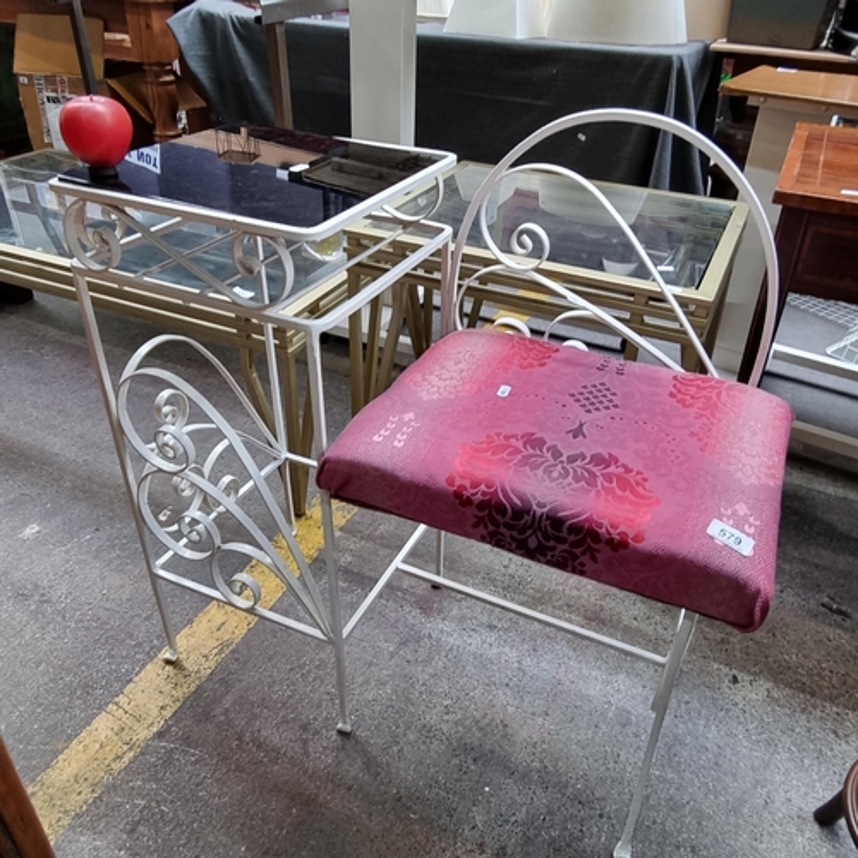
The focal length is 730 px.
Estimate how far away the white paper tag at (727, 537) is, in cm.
73.4
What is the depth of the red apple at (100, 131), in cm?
84.5
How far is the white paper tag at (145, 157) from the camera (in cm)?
97.0
